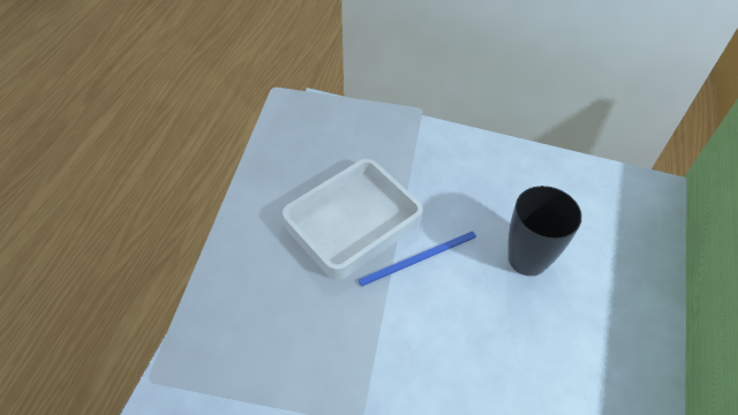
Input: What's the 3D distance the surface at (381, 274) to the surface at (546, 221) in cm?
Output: 27cm
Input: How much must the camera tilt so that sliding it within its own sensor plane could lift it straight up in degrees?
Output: 53 degrees
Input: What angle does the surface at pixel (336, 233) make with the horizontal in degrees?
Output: 0 degrees
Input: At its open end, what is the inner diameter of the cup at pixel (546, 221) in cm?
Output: 9cm
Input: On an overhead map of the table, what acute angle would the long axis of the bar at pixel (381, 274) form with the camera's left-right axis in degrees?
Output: 26 degrees
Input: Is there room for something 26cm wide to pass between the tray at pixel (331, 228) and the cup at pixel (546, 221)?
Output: nope
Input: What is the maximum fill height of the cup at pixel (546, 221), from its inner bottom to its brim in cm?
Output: 12cm
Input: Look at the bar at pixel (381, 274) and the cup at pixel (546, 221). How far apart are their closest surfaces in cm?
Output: 5cm
